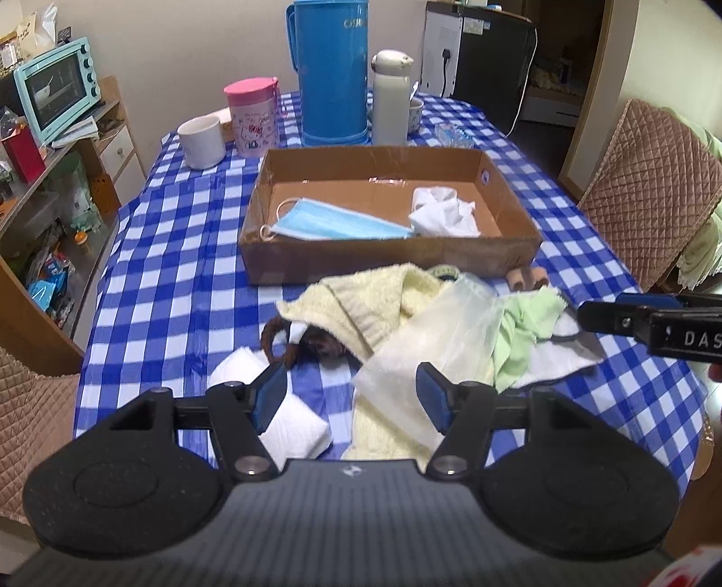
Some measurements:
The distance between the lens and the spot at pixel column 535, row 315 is 32 centimetres.
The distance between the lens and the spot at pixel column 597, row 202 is 88 centimetres.
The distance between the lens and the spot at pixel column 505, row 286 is 38 centimetres.
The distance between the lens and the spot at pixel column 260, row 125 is 53 centimetres.
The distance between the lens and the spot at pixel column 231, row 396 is 9 centimetres.
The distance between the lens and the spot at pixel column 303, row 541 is 4 centimetres.
